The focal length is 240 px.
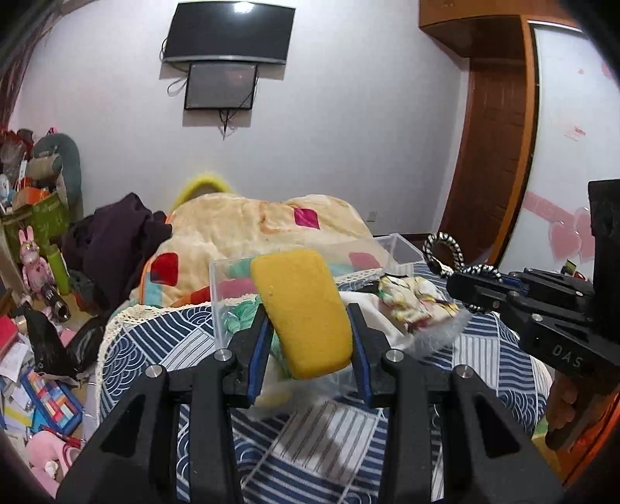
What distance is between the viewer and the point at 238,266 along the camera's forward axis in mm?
259

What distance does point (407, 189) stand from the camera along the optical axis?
197.9 centimetres

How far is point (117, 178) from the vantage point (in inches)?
42.18

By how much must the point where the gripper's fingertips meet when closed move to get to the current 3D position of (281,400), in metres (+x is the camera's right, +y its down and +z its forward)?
(-0.022, 0.080, 0.025)

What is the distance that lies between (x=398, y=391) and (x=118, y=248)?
2.065 ft

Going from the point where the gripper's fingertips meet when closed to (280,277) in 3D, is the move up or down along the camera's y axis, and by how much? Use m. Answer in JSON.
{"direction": "up", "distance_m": 0.023}

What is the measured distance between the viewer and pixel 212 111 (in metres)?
1.144

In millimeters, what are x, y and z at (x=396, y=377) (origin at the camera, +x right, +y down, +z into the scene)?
(29, 43, 68)

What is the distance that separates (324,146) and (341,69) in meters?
0.584

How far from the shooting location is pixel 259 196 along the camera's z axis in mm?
1530

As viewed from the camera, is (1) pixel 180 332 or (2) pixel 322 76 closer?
(1) pixel 180 332

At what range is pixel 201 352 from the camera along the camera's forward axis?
0.739 ft

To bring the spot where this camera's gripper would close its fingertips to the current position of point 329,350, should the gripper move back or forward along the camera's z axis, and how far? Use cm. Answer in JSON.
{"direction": "back", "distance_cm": 3.7}

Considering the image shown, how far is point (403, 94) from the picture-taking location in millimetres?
1494

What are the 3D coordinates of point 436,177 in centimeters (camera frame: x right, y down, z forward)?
(125.3, -72.8, 204.8)

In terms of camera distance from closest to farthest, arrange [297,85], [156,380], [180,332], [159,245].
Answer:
[156,380] < [180,332] < [159,245] < [297,85]

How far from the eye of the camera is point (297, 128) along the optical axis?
1.386 meters

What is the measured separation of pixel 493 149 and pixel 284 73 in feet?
6.008

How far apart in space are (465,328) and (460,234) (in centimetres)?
218.0

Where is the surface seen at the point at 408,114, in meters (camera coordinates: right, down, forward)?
(0.804, -1.113, 1.606)

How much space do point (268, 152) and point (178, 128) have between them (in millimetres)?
592

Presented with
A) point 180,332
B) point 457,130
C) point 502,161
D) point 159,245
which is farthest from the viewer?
point 457,130

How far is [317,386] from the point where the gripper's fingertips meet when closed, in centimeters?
7.6

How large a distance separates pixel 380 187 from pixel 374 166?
7.95 inches

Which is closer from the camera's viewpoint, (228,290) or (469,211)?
(228,290)

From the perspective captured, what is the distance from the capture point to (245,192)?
1.477 m

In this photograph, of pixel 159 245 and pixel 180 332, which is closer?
pixel 180 332
